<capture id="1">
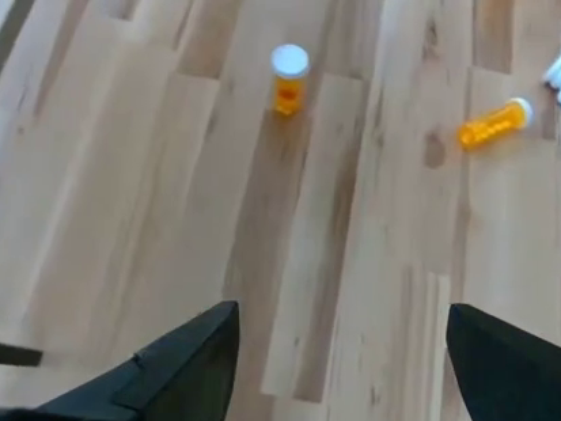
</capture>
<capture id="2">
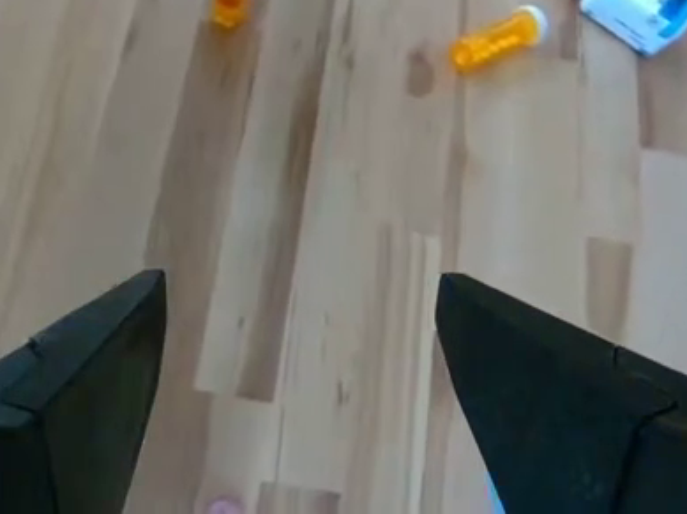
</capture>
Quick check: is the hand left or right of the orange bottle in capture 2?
Left.
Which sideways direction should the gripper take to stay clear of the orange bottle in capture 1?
Left.
